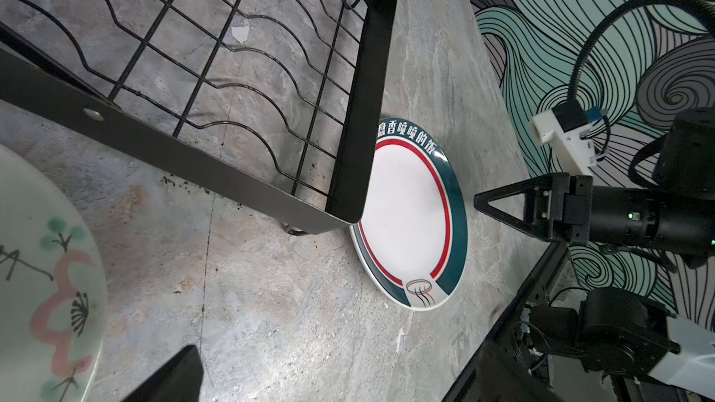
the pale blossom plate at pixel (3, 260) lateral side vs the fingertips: Left
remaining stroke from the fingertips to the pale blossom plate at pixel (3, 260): 5 centimeters
